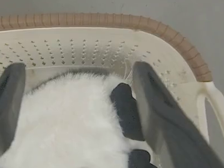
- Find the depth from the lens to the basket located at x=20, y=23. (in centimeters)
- 21.3 centimeters.
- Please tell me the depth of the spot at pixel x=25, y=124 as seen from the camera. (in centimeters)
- 25.2 centimeters.
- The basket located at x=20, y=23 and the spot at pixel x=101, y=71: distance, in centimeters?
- 11.8 centimeters.
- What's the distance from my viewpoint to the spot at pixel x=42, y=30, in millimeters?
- 220 millimeters.
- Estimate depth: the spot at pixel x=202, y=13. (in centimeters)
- 38.8 centimeters.
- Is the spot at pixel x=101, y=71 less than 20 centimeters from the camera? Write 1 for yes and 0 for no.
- 0
